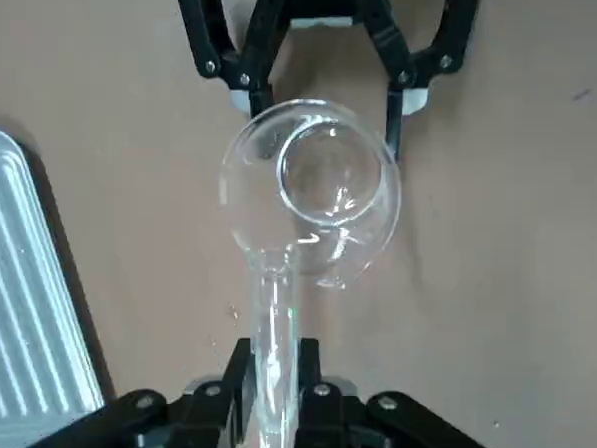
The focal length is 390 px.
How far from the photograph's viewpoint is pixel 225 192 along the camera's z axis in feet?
0.821

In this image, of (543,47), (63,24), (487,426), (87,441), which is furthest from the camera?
(487,426)

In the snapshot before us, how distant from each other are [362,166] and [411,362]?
15.0 cm

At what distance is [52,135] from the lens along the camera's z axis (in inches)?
10.91

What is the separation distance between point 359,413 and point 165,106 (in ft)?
0.764

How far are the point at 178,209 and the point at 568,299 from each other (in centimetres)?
27.7

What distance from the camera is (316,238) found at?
23.8 centimetres

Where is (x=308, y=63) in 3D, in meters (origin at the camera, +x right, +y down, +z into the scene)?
(0.006, -0.102, 0.248)

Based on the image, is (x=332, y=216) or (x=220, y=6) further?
(x=332, y=216)

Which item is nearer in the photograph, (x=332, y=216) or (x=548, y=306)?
(x=332, y=216)

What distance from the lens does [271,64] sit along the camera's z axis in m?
0.205

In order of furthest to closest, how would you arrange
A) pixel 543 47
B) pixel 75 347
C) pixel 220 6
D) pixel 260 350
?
pixel 75 347 → pixel 543 47 → pixel 220 6 → pixel 260 350

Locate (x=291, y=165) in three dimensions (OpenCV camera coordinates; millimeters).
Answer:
(-4, -36, 238)

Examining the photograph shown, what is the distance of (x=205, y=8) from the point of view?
0.189 m

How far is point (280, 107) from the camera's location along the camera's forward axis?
22.3 cm

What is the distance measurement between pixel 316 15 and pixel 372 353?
223mm

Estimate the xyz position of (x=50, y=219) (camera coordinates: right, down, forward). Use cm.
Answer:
(-18.7, -0.3, 29.1)

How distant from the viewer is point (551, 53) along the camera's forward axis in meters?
0.231

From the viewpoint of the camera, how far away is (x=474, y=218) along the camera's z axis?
0.255m

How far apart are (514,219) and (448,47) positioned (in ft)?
0.434

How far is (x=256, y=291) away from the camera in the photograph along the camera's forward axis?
15.4 cm

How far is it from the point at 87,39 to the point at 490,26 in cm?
25.7

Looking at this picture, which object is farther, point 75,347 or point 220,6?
point 75,347
